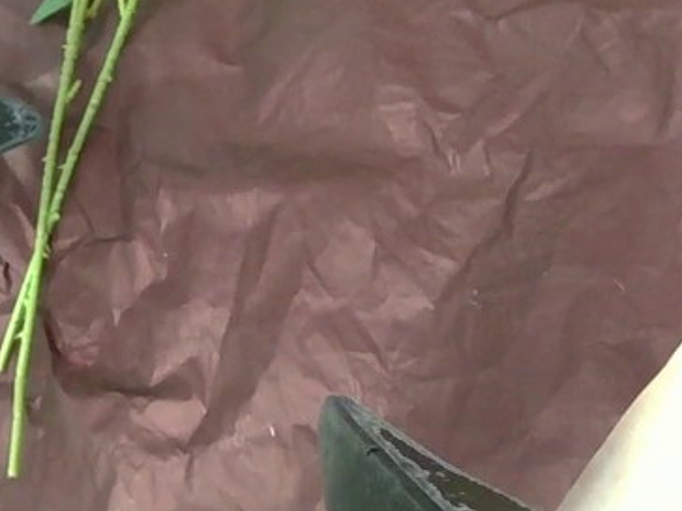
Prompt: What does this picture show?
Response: It shows green plant stems lying on a wrinkled reddish-brown sheet, with dark gripper tips and a pale cream shape at the edges.

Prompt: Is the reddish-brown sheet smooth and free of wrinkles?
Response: No, it is creased and crumpled.

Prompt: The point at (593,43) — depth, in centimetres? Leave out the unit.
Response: 31.1

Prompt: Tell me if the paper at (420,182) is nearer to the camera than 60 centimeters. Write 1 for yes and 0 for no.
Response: 1

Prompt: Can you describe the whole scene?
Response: A crumpled, reddish-brown sheet that looks like wrapping paper fills most of the view. Thin green stems lie along the left side, with a bit of green leaf at the top. Dark gripper tips poke in at the left edge and the bottom, and a smooth, pale cream shape fills the lower right corner.

